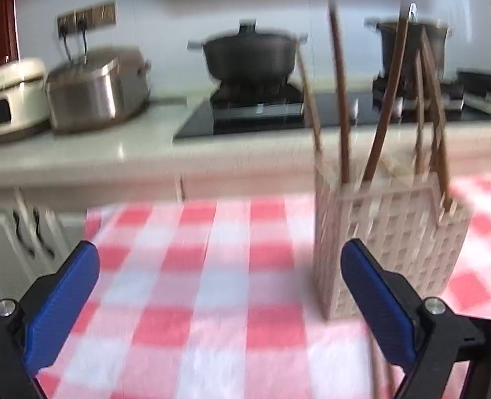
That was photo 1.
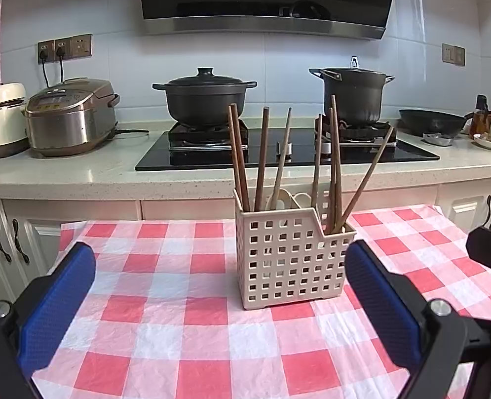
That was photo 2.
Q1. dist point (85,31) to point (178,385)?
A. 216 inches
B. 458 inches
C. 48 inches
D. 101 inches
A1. C. 48 inches

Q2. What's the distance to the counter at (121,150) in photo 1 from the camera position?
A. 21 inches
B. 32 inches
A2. A. 21 inches

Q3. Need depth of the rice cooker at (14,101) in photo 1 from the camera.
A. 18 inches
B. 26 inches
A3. B. 26 inches

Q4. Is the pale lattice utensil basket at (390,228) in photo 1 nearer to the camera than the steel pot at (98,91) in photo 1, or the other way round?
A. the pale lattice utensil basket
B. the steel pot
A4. A. the pale lattice utensil basket

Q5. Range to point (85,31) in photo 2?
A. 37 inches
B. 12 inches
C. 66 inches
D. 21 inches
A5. A. 37 inches

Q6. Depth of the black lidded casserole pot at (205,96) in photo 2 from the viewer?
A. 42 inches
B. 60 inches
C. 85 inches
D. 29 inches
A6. D. 29 inches

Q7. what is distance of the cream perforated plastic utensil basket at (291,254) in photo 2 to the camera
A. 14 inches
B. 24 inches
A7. A. 14 inches

